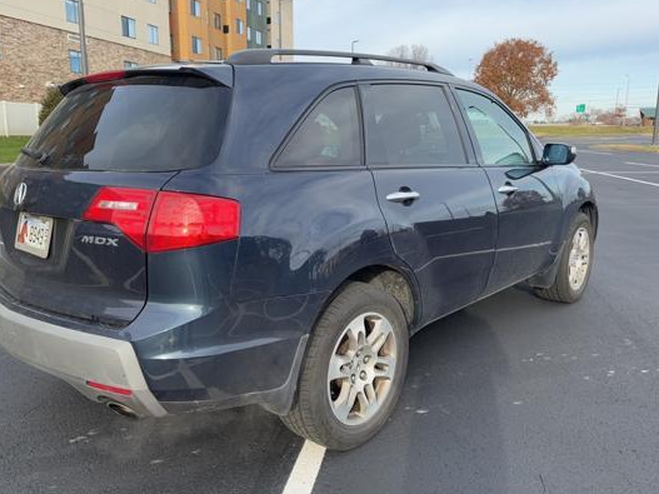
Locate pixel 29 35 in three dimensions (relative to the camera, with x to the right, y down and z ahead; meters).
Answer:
(-16.66, -11.74, 31.58)

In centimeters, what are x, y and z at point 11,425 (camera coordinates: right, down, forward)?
(-165, 93, 296)

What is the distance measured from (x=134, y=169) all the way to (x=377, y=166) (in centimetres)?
116

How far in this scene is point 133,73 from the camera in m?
2.63

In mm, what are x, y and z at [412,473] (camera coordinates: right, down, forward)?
(367, 1009, 2608)

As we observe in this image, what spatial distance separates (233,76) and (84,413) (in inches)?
77.7

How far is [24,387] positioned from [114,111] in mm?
1847

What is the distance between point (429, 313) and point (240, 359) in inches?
53.2

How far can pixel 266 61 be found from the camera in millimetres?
2670

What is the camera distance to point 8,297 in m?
2.66

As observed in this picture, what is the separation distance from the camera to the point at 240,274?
7.27 feet

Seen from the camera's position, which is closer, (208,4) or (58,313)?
(58,313)

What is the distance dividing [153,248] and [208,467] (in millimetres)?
1115

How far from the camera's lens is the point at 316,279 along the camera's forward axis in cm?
244

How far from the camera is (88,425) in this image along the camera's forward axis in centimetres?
298

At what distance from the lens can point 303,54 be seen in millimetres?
3025

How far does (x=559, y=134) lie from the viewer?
55536mm

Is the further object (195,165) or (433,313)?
(433,313)

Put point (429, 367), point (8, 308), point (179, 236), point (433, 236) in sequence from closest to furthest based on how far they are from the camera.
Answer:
point (179, 236)
point (8, 308)
point (433, 236)
point (429, 367)

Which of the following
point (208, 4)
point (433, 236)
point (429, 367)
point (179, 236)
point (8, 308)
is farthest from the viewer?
point (208, 4)

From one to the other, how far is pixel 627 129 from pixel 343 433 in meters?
78.1

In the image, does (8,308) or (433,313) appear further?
(433,313)

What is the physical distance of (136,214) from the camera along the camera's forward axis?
217 centimetres
